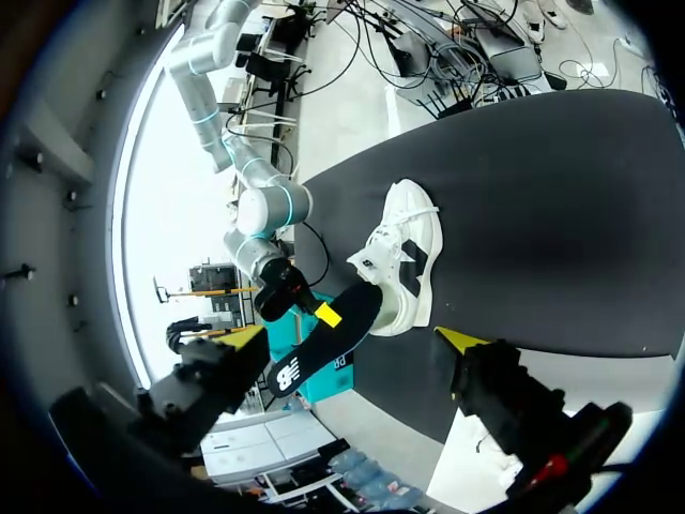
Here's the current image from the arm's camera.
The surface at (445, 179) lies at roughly 0.37 m from the camera.
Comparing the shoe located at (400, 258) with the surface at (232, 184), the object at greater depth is the surface at (232, 184).
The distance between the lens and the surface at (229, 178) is 2.82 m.
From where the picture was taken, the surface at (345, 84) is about 1.79 m away.
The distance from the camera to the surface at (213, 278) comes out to 2.47 m.
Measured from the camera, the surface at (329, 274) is 0.71 m away.
